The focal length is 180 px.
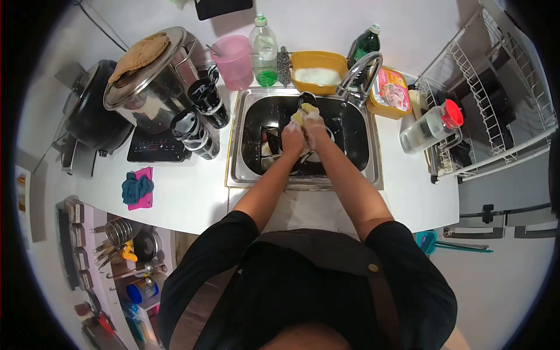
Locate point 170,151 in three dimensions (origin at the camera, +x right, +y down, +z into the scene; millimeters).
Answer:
(-352, -59, 451)

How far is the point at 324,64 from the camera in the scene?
20.88 inches

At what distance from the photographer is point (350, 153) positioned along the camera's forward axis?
27.37 inches

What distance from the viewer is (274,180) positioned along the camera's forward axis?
393 millimetres

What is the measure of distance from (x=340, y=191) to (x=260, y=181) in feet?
0.589

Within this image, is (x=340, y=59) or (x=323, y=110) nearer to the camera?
(x=340, y=59)

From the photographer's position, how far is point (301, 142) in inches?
16.99

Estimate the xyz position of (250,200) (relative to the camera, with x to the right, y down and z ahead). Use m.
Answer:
(-0.078, 0.060, 0.368)

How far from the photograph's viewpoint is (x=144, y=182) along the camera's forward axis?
0.463m

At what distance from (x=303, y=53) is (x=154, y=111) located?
0.537 m

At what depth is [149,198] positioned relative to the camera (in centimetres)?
46.6

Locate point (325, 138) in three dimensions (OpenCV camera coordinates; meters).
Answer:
(0.088, -0.077, 0.411)

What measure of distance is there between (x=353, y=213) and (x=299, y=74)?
0.478m

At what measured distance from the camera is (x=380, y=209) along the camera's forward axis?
13.04 inches

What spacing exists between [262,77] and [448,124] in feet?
1.835

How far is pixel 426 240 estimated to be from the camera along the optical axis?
119.5cm

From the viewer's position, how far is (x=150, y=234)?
102.8cm

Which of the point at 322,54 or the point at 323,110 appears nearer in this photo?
the point at 322,54

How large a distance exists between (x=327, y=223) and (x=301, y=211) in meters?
0.078

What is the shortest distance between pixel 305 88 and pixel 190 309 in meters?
0.561
